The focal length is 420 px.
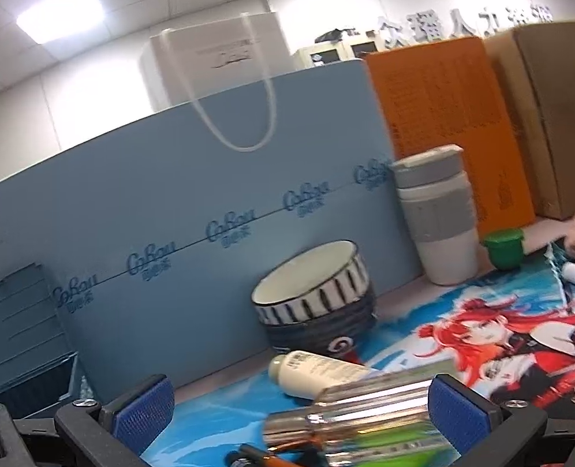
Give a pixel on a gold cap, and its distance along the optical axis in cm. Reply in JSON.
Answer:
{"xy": [361, 413], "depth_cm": 22.0}

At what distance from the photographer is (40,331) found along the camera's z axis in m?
0.344

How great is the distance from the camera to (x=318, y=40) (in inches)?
148.51

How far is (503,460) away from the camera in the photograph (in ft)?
0.204

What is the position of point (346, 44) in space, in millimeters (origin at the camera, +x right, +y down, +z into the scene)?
(522, -1748, 3673)

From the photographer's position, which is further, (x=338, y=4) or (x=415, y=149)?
(x=338, y=4)

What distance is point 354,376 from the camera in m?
0.296

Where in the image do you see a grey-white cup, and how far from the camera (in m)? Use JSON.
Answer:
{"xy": [439, 216], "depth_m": 0.435}

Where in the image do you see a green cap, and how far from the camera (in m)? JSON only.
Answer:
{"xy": [504, 249], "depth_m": 0.423}

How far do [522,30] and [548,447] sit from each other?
574 mm

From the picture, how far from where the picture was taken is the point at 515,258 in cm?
42.1

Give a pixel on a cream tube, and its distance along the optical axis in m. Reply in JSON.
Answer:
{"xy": [314, 369], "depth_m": 0.314}

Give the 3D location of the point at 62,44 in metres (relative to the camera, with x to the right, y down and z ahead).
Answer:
(-2.011, -1.748, 3.233)

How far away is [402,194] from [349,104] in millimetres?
119

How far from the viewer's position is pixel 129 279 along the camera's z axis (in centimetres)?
40.9

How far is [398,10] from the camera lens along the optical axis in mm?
4047

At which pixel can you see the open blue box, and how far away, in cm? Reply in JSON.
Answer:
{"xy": [14, 348], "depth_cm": 33.2}

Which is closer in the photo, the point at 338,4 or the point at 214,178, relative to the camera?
the point at 214,178

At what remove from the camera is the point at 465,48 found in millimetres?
524

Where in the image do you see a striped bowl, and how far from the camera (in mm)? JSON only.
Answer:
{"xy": [314, 303], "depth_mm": 355}

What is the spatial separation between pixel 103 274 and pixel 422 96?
0.436 metres

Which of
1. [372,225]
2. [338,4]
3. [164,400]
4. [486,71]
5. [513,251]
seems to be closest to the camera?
[164,400]

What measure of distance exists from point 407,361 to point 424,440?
0.444ft
